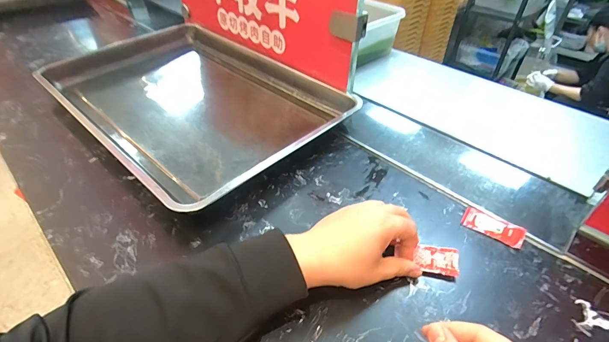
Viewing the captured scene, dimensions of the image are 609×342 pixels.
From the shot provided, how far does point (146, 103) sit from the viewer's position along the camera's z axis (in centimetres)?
67.1

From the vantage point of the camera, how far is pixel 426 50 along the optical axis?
1.145 metres

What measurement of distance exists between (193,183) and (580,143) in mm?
813

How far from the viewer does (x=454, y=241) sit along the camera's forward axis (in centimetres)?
44.3

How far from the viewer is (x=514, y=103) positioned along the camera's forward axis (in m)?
0.818

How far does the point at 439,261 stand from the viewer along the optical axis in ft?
1.352

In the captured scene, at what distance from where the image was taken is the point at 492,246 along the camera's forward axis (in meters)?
0.438

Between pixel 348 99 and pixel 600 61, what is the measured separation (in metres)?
2.110

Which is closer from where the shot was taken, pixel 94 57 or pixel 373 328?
pixel 373 328

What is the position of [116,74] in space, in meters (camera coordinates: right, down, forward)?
(-0.402, -0.207, 0.727)

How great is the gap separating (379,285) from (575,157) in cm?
64.3

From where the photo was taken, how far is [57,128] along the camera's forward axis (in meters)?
0.585

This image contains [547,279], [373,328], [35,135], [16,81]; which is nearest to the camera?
[373,328]

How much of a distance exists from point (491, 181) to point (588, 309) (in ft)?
0.662

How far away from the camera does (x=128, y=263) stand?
16.02 inches

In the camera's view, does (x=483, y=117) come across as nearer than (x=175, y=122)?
No

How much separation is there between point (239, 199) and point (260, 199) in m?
0.030

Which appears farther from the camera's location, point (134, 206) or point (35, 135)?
point (35, 135)

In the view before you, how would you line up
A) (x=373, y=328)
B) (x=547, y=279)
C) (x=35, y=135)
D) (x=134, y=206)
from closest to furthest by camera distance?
(x=373, y=328) → (x=547, y=279) → (x=134, y=206) → (x=35, y=135)

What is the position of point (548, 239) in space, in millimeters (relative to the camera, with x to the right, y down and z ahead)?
(321, 90, 447)

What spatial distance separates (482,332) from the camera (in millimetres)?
282

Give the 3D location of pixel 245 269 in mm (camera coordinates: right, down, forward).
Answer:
(-55, 92, 319)

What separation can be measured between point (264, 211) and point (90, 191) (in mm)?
255
